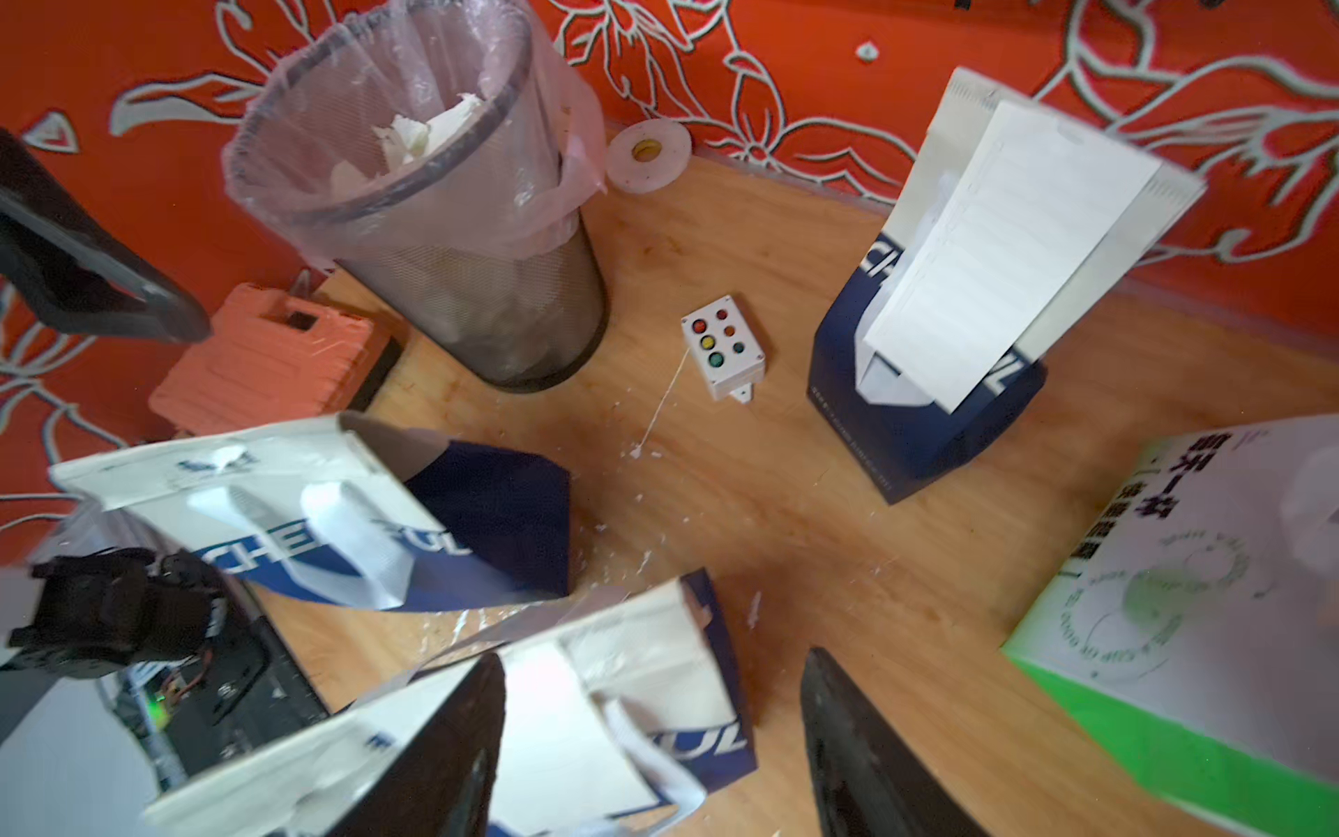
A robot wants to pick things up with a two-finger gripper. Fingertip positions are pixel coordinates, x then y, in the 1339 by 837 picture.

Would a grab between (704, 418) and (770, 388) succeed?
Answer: No

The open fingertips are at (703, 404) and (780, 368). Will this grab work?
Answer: No

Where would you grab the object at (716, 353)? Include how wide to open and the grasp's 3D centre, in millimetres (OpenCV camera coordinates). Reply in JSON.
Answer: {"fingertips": [[682, 364], [759, 337]], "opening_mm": 84, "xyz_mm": [68, -56, 489]}

